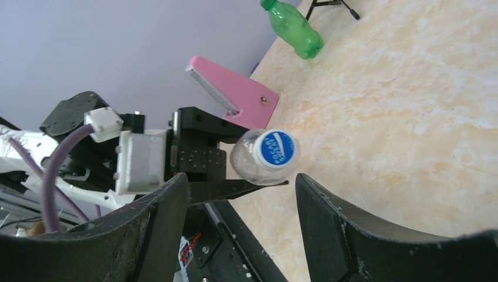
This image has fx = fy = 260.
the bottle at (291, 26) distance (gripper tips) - 44.6 cm
